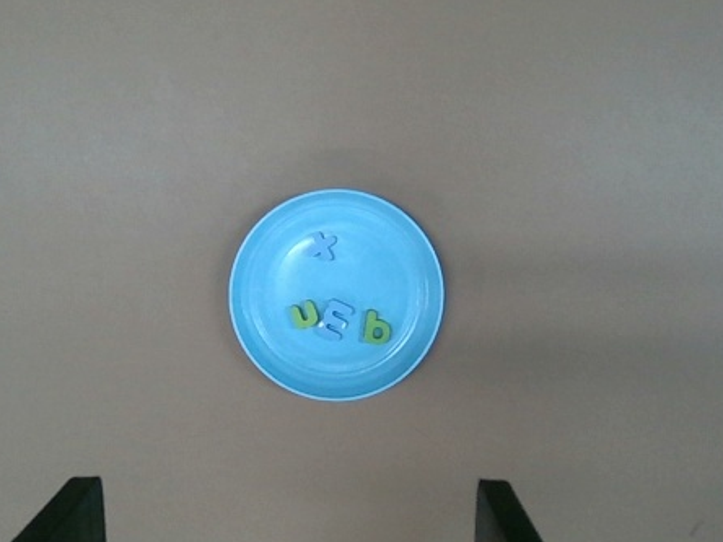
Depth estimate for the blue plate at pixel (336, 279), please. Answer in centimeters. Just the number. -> 60.6
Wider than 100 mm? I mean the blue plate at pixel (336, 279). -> yes
